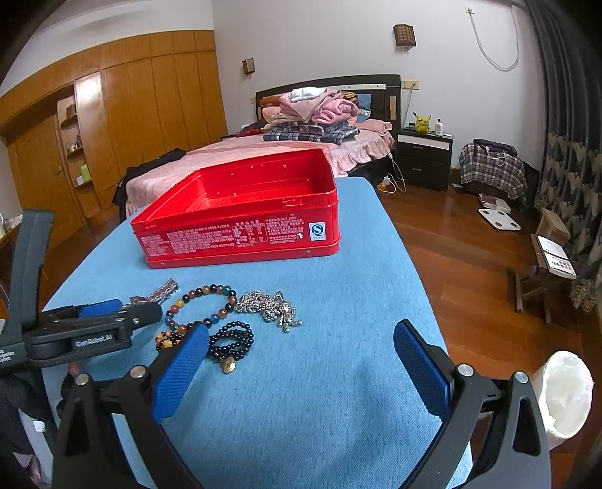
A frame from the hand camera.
Distance of the spot at pixel (319, 257) from the lens (centimetres)? Answer in a sentence.
The spot at pixel (319, 257) has a depth from the camera of 23.9 cm.

Which is further into the scene, the spot at pixel (386, 389) or the spot at pixel (410, 188)? Answer in a sentence.
Depth comparison of the spot at pixel (386, 389) and the spot at pixel (410, 188): the farther is the spot at pixel (410, 188).

Is the spot at pixel (299, 440) less than 7 cm from the camera?
no

